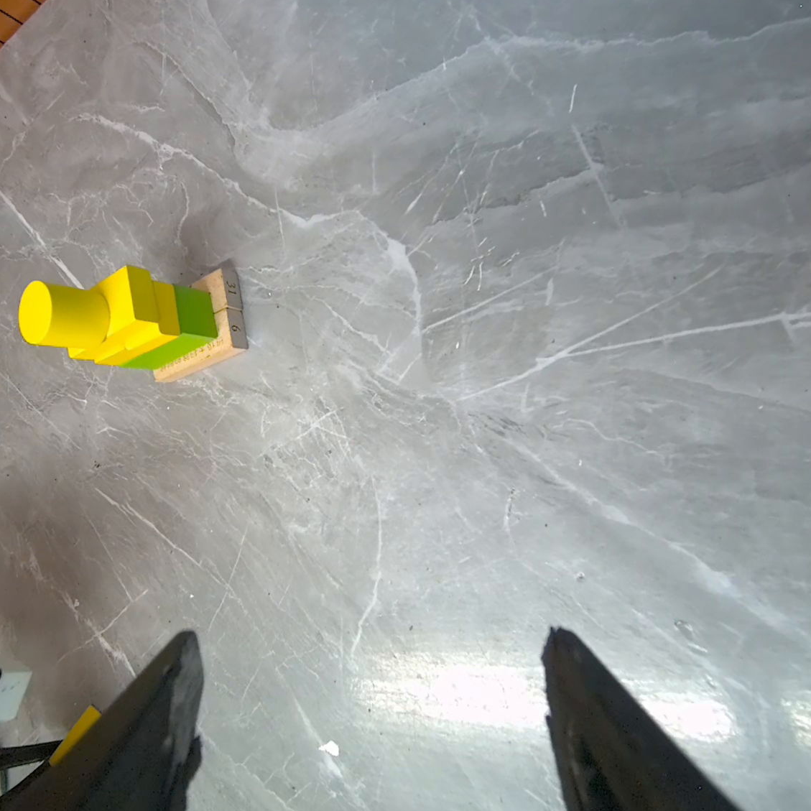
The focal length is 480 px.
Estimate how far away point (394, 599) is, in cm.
25.8
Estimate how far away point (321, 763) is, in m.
0.276
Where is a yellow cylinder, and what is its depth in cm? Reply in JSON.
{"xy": [66, 314], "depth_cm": 24.4}
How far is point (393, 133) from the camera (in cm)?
26.7
